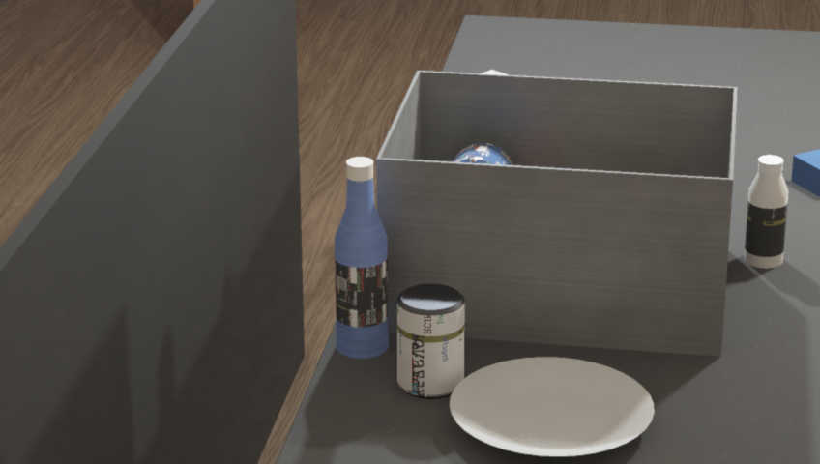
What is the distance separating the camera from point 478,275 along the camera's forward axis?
7.771 ft

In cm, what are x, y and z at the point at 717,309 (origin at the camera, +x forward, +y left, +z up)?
(233.8, -35.0, -8.8)

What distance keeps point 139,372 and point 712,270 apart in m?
0.81

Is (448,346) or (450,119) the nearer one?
(448,346)

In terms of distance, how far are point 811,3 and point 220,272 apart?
3.08m

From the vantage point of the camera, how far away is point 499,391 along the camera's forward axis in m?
2.27

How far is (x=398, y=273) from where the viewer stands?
238.3 cm

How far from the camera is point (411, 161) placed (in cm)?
232.4

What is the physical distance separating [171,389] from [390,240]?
0.64m

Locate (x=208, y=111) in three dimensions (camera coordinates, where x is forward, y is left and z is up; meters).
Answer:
(2.990, 0.293, 0.175)

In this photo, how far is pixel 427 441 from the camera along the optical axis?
86.06 inches

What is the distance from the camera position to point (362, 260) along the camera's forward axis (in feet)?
7.57

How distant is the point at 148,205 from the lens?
106.35 inches

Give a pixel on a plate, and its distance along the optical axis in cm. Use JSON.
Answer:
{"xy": [551, 406], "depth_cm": 224.6}

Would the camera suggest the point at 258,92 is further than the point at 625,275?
Yes

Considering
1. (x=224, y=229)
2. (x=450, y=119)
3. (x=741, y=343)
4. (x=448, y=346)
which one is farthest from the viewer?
(x=224, y=229)

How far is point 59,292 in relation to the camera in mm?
2351

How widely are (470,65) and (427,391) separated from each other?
3.625 feet
